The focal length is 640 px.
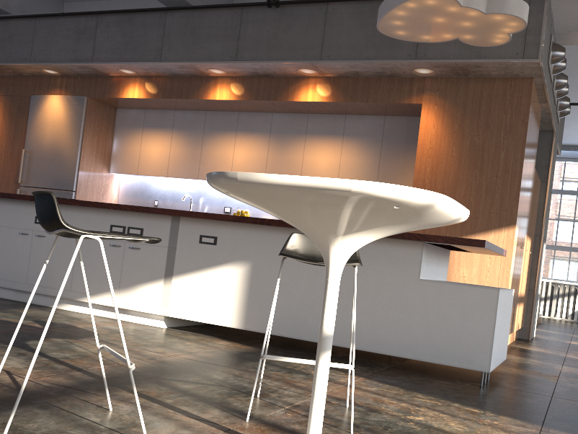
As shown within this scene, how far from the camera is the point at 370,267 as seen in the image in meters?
4.46

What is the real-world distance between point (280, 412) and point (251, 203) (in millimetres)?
1196

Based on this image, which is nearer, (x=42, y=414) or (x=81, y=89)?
(x=42, y=414)

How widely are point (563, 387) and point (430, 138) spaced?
9.73 ft

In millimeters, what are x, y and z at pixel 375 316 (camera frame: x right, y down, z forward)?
(609, 694, 4413)

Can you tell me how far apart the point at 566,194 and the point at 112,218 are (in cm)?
1196

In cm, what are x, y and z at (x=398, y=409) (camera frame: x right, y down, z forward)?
(56, 98, 316)

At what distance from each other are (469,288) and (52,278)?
11.9 feet

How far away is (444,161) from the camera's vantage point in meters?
6.44

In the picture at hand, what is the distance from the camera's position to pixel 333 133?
7.62 meters

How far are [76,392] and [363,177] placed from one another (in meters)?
5.05

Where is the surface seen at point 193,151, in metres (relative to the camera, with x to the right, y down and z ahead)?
(-1.24, -0.85, 8.45)

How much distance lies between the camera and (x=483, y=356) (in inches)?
160

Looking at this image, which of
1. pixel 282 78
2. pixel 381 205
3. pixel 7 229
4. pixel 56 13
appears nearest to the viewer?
pixel 381 205

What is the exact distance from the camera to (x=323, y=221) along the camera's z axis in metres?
2.04

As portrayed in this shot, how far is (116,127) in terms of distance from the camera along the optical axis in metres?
9.05

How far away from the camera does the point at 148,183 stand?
9.01 metres

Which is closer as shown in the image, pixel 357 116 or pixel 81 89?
pixel 357 116

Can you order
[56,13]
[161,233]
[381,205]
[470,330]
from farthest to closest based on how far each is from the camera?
[56,13] → [161,233] → [470,330] → [381,205]

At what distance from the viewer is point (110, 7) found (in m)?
9.32

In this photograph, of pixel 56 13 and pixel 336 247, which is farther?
pixel 56 13

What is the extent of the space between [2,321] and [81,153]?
4.25m

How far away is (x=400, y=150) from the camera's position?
7.23m
